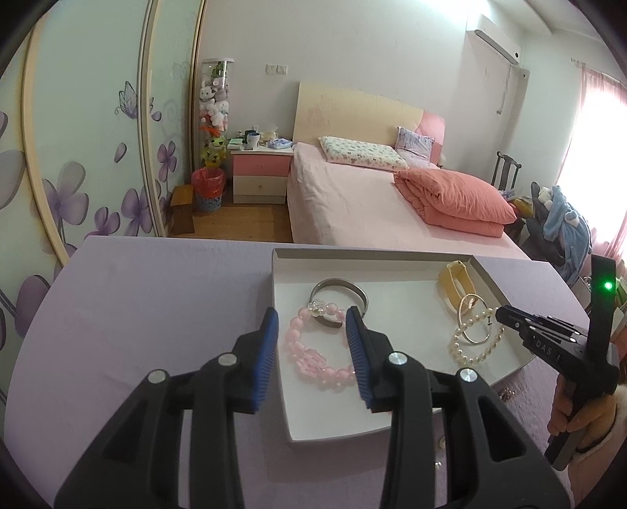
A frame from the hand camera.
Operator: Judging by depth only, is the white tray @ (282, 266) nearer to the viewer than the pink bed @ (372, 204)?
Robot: Yes.
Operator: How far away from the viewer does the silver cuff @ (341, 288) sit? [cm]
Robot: 28.5
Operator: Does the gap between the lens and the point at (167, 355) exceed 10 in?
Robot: No.
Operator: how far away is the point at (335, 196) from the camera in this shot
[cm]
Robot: 121.2
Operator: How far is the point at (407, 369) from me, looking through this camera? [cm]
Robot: 7.0
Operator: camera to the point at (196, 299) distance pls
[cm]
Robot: 24.1
